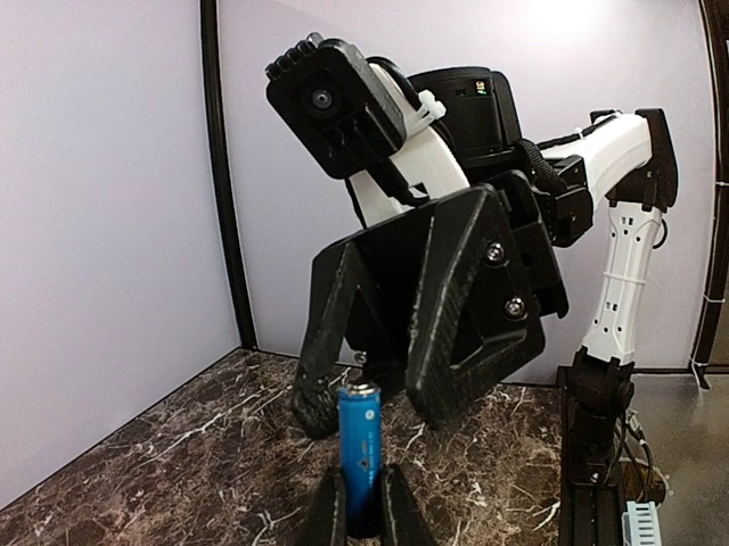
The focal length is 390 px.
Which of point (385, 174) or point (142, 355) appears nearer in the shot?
point (385, 174)

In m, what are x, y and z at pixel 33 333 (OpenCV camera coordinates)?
(-0.519, 0.096, 0.477)

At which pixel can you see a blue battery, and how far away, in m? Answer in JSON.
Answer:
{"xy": [360, 455], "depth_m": 0.085}

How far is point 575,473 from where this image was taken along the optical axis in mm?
402

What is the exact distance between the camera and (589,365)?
0.421m

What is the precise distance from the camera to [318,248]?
84.2 cm

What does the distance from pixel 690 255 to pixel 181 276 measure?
1.021 meters

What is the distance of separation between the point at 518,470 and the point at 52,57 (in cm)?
97.1

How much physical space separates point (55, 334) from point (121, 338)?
142mm

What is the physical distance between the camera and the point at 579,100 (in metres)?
0.550

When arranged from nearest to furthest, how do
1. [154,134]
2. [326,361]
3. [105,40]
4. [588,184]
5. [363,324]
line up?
[326,361] → [363,324] → [588,184] → [105,40] → [154,134]

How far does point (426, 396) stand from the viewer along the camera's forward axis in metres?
0.083

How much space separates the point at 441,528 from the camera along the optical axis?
14.84 inches

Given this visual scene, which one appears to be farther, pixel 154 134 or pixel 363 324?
pixel 154 134

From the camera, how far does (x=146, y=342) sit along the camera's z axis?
0.698 metres

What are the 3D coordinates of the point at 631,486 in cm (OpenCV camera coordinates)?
(35.4, 27.2, 36.1)

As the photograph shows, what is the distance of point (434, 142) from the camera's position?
0.156 metres

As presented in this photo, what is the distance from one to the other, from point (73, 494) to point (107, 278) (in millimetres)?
384
